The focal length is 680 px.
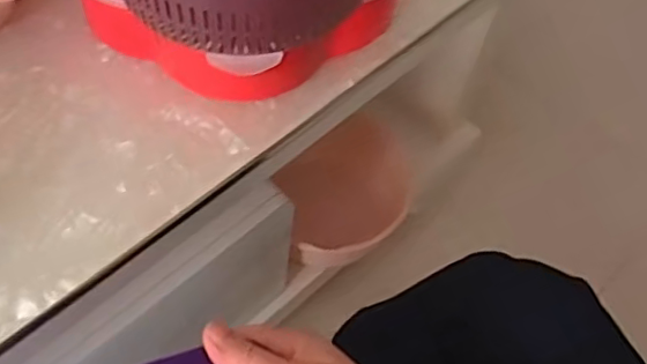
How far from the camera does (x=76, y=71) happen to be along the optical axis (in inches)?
20.23

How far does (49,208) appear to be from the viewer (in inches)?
17.43

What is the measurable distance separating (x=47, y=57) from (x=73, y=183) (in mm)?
131

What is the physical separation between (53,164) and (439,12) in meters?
0.347

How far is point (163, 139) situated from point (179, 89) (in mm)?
48

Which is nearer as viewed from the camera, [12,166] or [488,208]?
[12,166]

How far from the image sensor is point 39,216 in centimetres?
43.8

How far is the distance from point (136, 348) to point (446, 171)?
1.699ft

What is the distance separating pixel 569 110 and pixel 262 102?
618mm

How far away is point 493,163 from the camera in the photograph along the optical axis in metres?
1.015

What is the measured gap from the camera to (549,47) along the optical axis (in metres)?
0.991

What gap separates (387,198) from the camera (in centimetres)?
89.2

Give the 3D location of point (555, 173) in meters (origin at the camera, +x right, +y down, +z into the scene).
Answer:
(0.324, -0.014, 1.018)

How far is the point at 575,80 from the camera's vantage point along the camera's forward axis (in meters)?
0.989

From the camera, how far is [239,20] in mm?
394

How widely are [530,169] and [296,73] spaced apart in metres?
0.592

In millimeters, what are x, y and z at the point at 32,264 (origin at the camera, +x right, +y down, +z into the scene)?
(-188, 53, 420)

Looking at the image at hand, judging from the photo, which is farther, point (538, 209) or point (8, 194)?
point (538, 209)

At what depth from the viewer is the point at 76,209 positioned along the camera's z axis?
0.443 metres

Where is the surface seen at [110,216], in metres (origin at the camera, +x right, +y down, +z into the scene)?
(-0.144, 0.023, 0.442)
